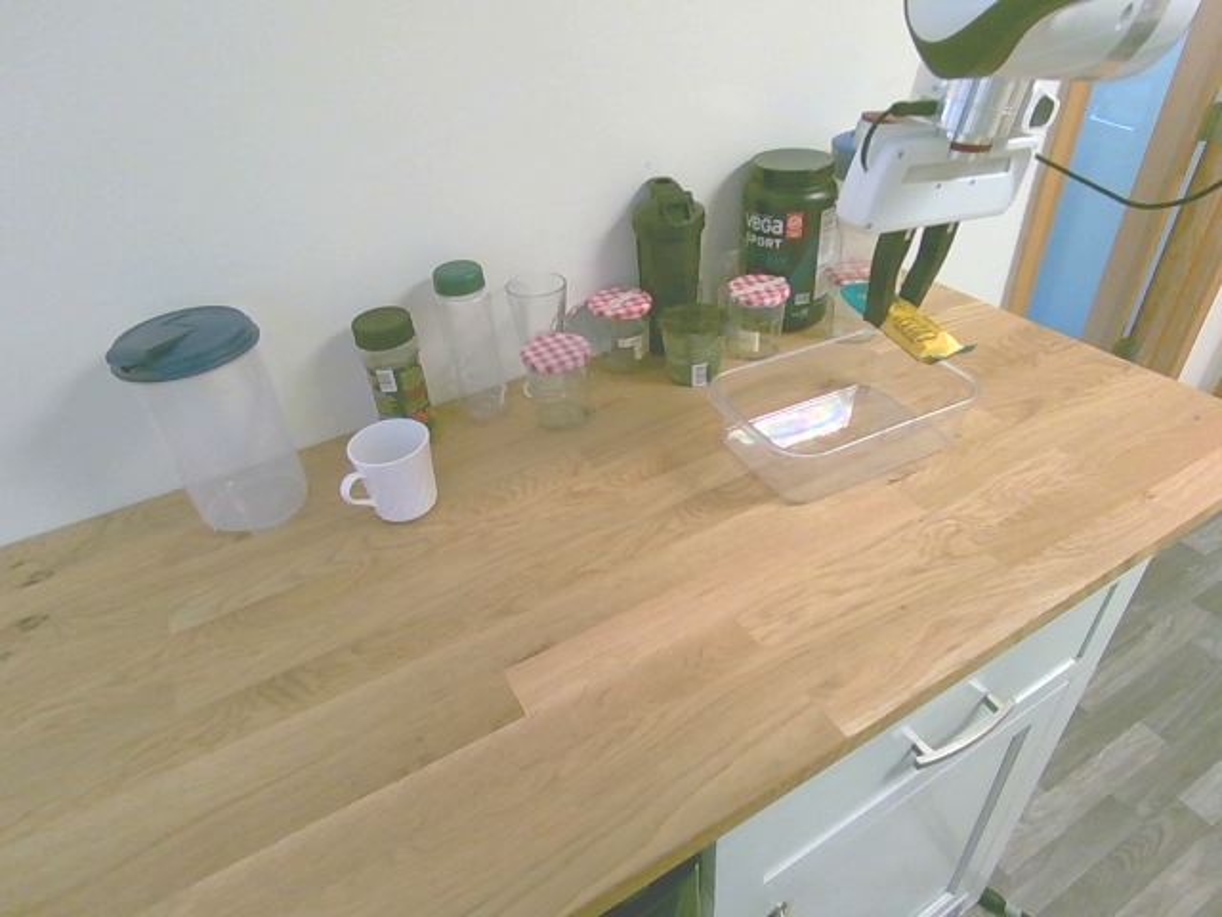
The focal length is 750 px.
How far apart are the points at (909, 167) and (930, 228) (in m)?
0.103
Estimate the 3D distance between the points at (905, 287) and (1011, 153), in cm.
13.5
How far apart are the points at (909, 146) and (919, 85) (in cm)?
6.0
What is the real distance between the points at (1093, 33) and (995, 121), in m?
0.119
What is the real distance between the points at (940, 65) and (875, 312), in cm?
25.2
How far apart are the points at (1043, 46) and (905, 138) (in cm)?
12.0
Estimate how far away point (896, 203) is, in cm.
59.6
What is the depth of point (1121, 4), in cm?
43.8
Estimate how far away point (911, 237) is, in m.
0.642
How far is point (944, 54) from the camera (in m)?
0.459
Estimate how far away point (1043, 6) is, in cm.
40.6
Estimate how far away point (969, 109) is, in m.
0.563
